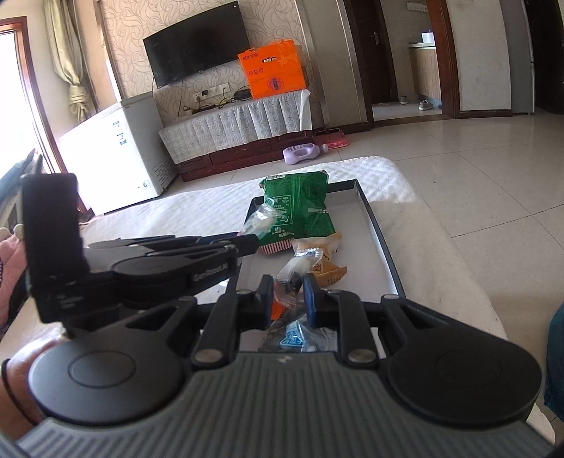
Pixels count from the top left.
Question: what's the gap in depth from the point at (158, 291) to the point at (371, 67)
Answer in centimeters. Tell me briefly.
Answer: 286 centimeters, approximately.

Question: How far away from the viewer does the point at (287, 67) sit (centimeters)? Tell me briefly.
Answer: Maybe 158 centimeters.

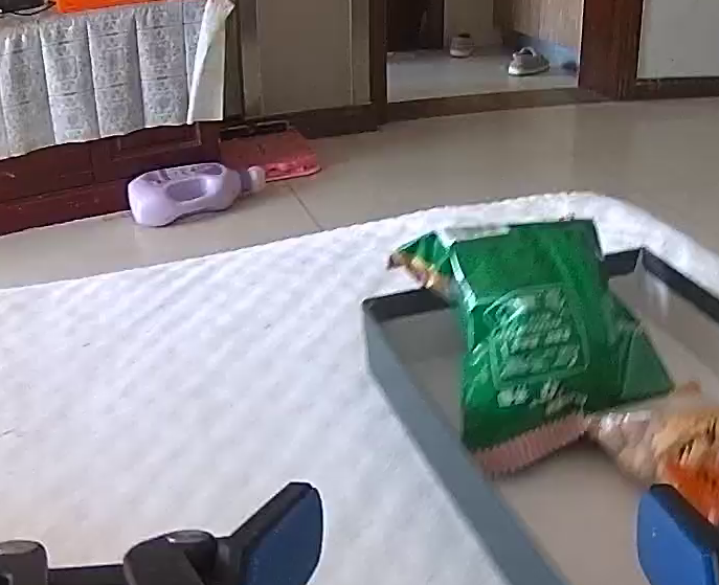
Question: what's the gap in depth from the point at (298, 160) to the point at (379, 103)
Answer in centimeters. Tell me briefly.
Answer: 39 centimeters, approximately.

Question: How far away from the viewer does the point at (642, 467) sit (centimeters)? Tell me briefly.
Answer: Maybe 28 centimeters.

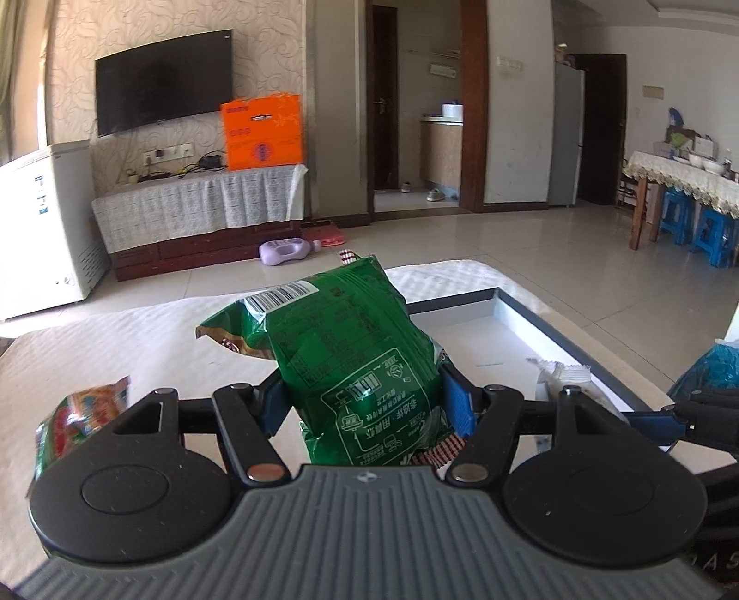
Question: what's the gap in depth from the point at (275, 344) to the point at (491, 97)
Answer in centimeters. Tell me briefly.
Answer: 221 centimeters, approximately.

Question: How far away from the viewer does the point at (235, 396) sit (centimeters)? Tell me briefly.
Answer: Maybe 9 centimeters.

